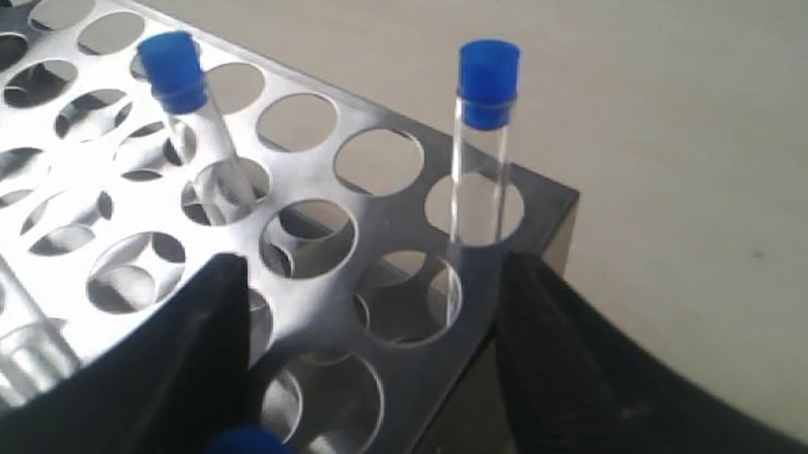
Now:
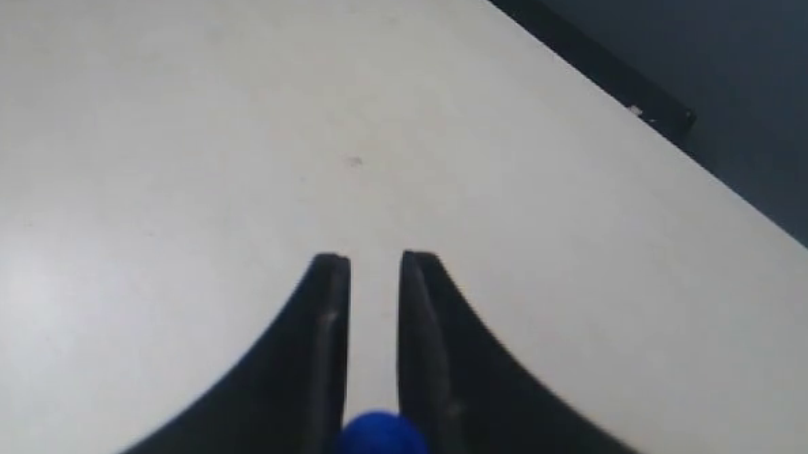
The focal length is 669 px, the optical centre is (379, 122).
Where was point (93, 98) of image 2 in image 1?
out of view
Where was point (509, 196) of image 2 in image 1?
out of view
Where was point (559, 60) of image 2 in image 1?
out of view
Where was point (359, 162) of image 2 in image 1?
out of view
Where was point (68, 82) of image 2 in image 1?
out of view
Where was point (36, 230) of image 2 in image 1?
out of view
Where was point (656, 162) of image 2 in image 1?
out of view
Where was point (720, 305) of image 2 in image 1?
out of view
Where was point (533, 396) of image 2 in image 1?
on the gripper
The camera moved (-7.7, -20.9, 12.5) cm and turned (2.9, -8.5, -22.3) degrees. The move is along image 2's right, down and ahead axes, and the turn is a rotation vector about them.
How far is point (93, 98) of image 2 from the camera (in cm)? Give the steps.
Match in image 1: out of view, so can't triangulate
Estimated depth ≈ 40.6 cm
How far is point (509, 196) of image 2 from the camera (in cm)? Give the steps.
Match in image 1: out of view, so can't triangulate
Estimated depth ≈ 38.1 cm
